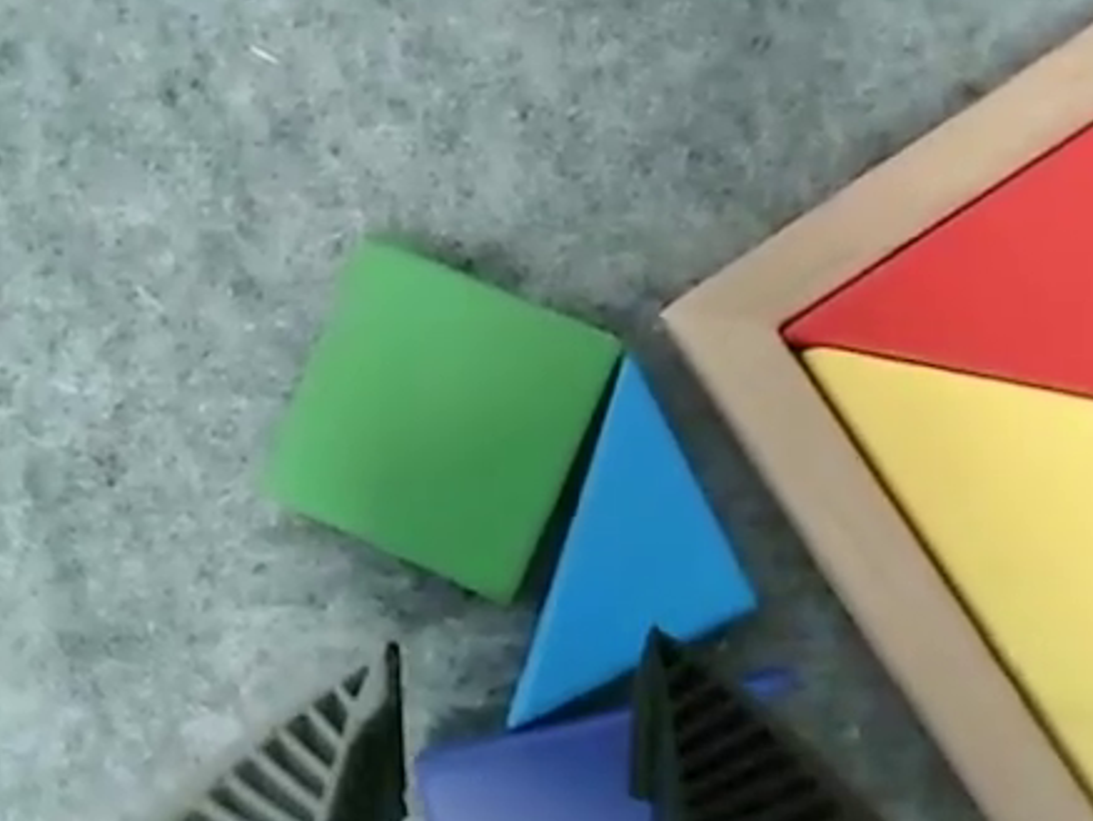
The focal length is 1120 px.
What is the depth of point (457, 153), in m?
0.151
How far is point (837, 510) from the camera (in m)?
0.136
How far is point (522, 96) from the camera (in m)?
0.150
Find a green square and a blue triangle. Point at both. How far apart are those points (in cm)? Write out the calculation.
Green square: at (442, 410), depth ≈ 14.0 cm
Blue triangle: at (647, 565), depth ≈ 13.8 cm
Difference in the image plane ≈ 3.2 cm
Depth difference = 14.0 − 13.8 = 0.2 cm
Straight-line distance = √(difference in the image plane² + depth difference²) = √(3.2² + 0.2²) = 3.2 cm
